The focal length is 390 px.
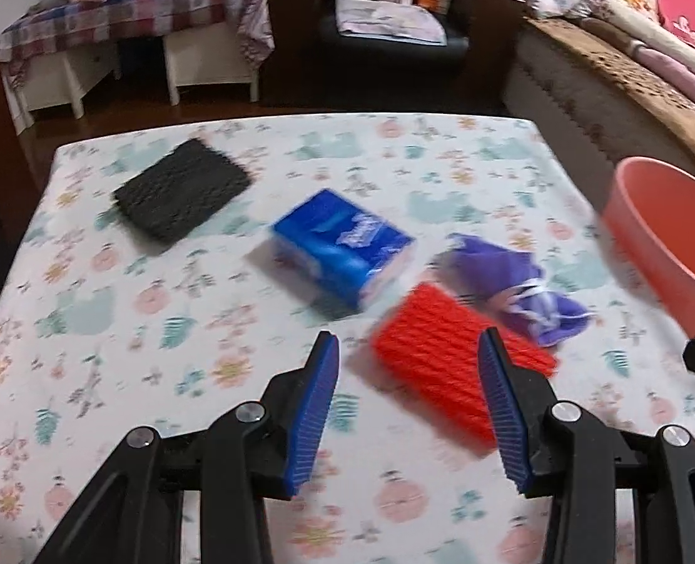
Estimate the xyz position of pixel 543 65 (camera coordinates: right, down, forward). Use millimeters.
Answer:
(617, -698, 980)

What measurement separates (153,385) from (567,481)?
19.7cm

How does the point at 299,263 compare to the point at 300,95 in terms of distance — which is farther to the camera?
the point at 300,95

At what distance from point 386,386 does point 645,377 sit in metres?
0.172

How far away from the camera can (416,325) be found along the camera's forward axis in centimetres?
19.5

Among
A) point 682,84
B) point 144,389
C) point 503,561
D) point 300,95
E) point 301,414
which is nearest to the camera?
point 301,414

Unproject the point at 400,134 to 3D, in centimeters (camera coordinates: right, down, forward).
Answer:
(4.8, -14.0, 34.5)

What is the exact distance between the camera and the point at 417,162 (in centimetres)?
32.3

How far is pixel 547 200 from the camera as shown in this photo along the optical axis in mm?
303

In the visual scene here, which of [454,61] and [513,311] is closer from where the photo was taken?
[513,311]

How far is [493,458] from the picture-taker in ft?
0.552

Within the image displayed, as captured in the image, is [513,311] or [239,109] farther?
[239,109]

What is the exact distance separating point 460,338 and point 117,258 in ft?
0.758

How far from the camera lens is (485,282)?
22.2cm

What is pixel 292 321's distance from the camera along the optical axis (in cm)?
22.0

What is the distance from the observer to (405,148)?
0.336 meters

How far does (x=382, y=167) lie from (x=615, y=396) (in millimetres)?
252

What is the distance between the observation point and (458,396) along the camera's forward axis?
17.5 cm

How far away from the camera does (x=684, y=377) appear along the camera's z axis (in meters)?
0.185

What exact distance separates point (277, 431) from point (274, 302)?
0.151 m

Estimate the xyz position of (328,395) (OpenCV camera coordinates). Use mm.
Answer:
(-6, 33, 108)

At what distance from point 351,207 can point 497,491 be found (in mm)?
186

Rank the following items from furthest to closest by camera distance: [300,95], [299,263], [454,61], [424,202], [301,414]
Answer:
[300,95]
[454,61]
[424,202]
[299,263]
[301,414]
